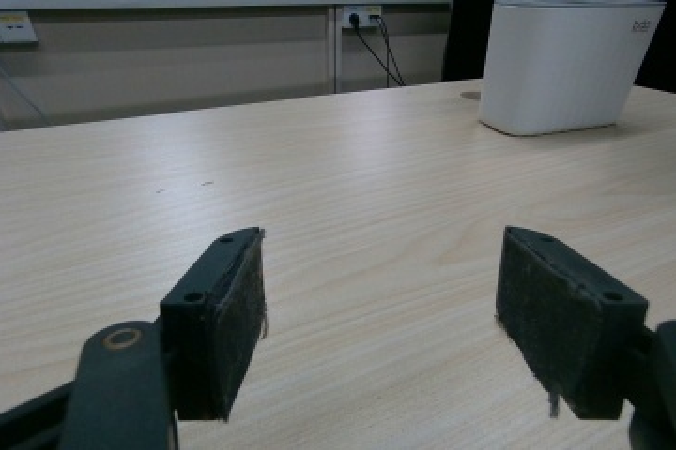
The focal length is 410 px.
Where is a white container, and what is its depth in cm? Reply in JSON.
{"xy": [566, 45], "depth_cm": 33.9}
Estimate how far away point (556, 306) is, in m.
0.078
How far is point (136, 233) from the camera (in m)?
0.250
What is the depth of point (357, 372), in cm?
16.3
